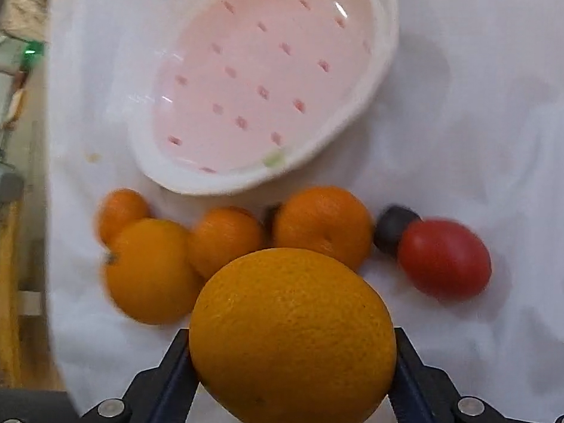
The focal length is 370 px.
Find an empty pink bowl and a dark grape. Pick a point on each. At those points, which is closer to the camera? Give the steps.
Empty pink bowl: pixel (270, 78), depth ≈ 22.5 cm
Dark grape: pixel (394, 227), depth ≈ 15.8 cm
Compare the depths: 15.8 < 22.5
Closer: dark grape
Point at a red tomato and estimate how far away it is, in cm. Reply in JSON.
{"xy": [446, 260], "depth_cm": 13.0}
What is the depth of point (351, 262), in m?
0.159
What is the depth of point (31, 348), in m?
1.210
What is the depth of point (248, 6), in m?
0.242
